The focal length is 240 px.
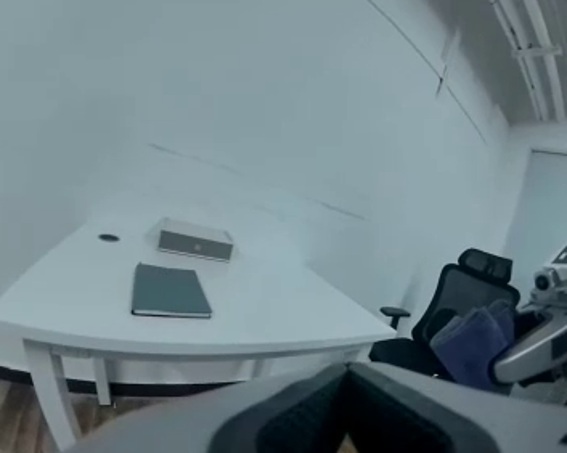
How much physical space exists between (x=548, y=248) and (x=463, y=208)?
1057 millimetres

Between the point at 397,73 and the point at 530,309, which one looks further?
the point at 397,73

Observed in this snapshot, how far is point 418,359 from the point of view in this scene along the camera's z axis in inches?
44.51

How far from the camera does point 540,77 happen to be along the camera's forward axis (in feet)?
4.119

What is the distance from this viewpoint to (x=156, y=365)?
0.966 metres

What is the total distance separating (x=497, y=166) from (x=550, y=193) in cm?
65.4

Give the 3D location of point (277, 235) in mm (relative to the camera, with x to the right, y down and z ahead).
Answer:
(-30, 39, 1095)

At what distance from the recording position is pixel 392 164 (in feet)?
4.293

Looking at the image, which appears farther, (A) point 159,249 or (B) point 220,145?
(B) point 220,145

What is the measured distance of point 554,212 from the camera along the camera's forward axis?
1.464m

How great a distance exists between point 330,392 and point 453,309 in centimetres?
160.4

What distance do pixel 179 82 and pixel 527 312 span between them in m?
1.090

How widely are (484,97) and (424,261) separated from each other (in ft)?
5.621

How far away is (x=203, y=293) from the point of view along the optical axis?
558mm

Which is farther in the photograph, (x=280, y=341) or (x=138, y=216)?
(x=138, y=216)

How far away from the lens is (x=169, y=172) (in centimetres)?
87.0

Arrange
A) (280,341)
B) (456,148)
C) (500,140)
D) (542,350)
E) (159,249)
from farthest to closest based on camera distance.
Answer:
(500,140) > (456,148) > (159,249) > (280,341) > (542,350)

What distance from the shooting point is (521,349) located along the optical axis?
4.49 inches

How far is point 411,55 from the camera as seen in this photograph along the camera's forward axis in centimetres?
120.9

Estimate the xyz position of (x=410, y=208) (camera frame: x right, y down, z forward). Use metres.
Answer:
(0.822, -0.134, 1.442)

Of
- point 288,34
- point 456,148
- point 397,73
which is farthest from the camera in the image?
point 456,148

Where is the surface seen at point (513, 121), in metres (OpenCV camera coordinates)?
(2.666, -1.382, 1.996)

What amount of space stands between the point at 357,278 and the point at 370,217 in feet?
1.220
